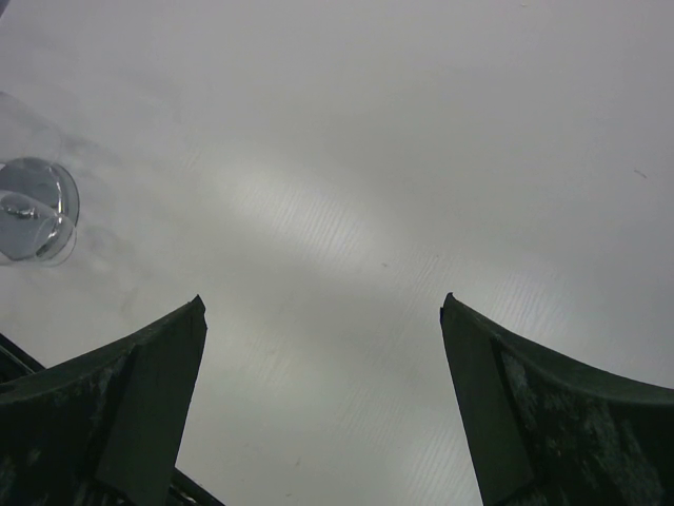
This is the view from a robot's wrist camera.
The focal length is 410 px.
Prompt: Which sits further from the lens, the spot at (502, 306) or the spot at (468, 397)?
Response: the spot at (502, 306)

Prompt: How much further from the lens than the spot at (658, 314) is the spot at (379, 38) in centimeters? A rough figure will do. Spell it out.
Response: ten centimetres

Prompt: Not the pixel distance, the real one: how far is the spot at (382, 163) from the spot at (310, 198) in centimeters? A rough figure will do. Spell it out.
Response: nine centimetres

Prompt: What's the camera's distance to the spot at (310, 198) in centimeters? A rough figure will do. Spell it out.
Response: forty-eight centimetres

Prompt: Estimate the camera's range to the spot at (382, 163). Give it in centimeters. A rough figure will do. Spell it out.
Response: forty-seven centimetres

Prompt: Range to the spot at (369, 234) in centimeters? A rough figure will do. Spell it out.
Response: forty-six centimetres

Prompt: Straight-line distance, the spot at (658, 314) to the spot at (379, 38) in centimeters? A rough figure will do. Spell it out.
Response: forty-one centimetres

